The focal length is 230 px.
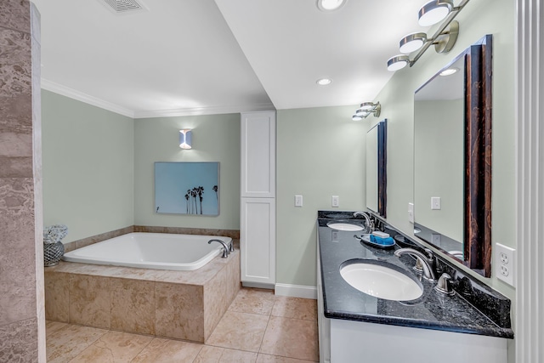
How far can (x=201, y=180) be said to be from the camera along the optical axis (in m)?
3.38

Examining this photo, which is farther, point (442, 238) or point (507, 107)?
point (442, 238)

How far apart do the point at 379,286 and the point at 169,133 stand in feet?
11.1

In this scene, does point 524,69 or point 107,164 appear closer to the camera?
point 524,69

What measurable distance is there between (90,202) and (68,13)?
2.30m

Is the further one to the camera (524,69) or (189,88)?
(189,88)

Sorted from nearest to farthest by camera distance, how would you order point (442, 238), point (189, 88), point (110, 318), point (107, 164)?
point (442, 238)
point (110, 318)
point (189, 88)
point (107, 164)

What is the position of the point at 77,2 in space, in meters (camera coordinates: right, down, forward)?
(-1.12, -1.04, 1.31)

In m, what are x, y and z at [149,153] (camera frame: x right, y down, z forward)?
(-1.92, -0.44, 3.55)

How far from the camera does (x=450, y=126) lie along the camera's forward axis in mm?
1058

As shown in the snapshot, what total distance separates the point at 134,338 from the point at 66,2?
254 cm

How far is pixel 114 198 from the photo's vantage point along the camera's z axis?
325 centimetres

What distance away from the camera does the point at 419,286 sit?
43.6 inches

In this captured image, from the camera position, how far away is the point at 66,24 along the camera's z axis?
1503mm

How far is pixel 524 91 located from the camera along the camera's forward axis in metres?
0.67

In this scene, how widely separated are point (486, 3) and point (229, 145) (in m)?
2.84

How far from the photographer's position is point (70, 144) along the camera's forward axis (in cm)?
270

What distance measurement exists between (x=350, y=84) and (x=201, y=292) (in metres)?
2.27

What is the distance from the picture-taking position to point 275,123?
2.80 meters

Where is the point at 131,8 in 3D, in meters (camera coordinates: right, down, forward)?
(-0.84, -1.03, 1.35)

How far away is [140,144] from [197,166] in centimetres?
104

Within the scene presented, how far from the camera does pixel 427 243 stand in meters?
1.31

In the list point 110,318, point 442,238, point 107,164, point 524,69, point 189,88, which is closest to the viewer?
point 524,69
